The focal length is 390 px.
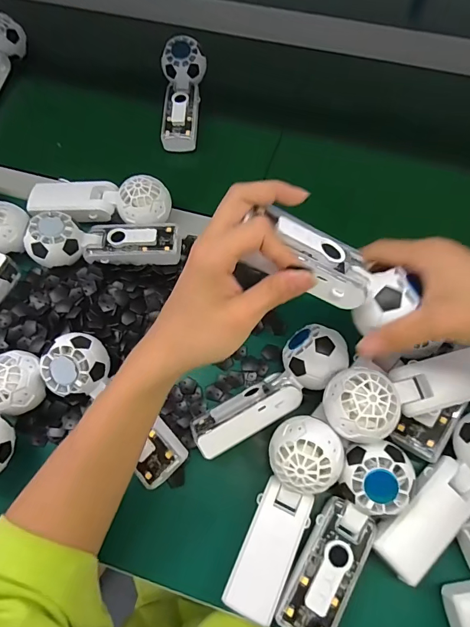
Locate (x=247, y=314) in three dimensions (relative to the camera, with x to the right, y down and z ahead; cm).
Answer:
(0.8, 0.1, 25.9)

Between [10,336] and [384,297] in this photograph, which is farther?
[10,336]

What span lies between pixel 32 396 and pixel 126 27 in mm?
779

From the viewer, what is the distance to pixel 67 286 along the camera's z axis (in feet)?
1.455

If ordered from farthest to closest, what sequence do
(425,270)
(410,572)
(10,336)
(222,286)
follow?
1. (10,336)
2. (410,572)
3. (425,270)
4. (222,286)

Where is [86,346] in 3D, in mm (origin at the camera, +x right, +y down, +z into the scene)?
(-145, 33, 382)

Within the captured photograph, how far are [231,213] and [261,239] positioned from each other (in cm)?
3.7

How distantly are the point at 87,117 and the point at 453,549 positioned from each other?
0.917m

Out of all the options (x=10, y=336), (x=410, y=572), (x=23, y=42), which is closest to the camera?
(x=410, y=572)

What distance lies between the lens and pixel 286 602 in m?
0.321

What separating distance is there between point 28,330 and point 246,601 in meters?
0.334

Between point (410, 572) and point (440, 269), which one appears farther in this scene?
point (410, 572)

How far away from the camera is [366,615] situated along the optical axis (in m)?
0.350

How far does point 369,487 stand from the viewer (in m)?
0.329

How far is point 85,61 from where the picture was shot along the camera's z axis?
0.769 meters

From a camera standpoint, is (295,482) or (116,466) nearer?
(116,466)

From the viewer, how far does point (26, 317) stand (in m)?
0.438

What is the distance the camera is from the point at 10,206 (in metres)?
0.462

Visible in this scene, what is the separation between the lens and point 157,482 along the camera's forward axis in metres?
0.367

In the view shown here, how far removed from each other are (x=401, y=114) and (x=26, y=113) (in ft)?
2.182

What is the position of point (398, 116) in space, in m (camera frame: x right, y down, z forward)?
(0.287, -0.346, 0.689)

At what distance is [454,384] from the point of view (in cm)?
34.1

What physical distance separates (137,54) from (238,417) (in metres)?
0.826
